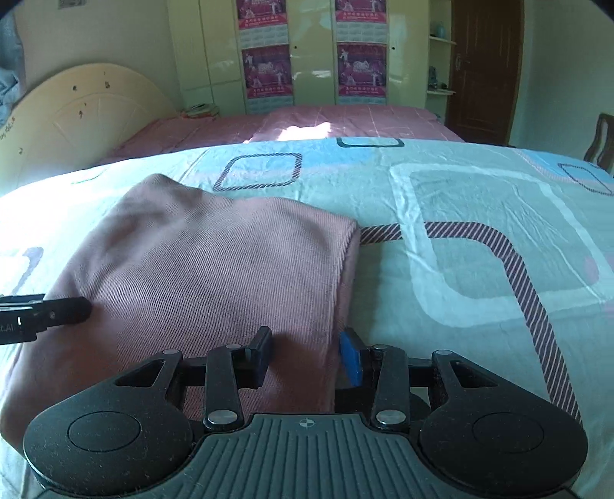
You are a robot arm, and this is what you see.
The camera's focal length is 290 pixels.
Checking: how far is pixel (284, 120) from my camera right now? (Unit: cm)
138.3

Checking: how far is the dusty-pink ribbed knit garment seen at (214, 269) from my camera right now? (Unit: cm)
19.9

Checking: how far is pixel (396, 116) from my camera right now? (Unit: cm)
137.1

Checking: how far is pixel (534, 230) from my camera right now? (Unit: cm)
23.7

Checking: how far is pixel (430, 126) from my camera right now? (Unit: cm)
118.8

